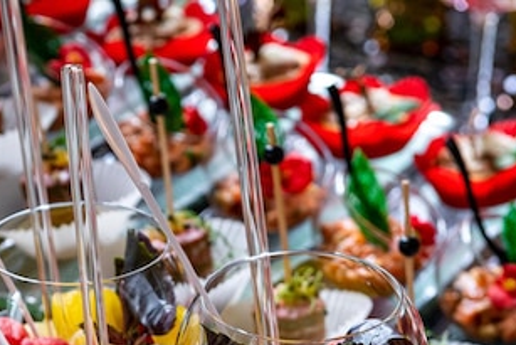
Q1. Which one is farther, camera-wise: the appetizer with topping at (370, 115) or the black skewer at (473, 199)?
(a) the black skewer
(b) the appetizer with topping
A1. b

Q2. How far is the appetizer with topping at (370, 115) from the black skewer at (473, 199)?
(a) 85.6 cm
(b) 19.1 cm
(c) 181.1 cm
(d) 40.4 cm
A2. b

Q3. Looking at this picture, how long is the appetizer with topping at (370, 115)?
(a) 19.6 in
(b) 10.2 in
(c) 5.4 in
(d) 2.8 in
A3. d

